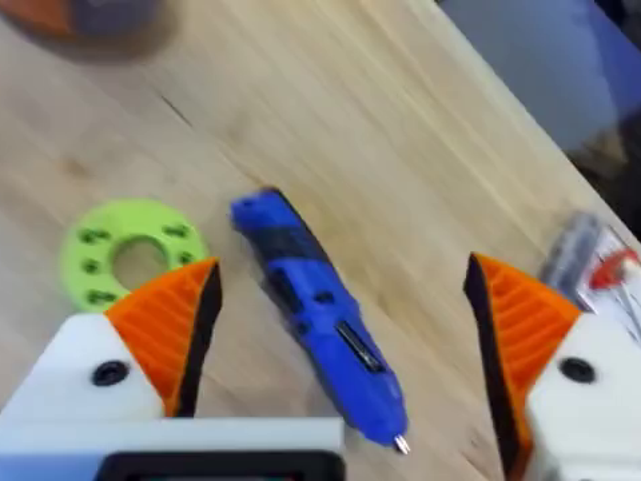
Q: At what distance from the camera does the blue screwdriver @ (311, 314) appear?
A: From the lens, the blue screwdriver @ (311, 314) is about 342 millimetres away.
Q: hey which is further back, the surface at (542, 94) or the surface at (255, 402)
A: Of the surface at (542, 94) and the surface at (255, 402), the camera is farther from the surface at (542, 94).
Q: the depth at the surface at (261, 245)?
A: The camera is separated from the surface at (261, 245) by 353 millimetres.
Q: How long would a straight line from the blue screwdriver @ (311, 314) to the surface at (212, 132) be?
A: The actual distance between the blue screwdriver @ (311, 314) and the surface at (212, 132) is close to 163 millimetres.
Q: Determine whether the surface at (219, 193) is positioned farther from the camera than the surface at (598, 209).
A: No
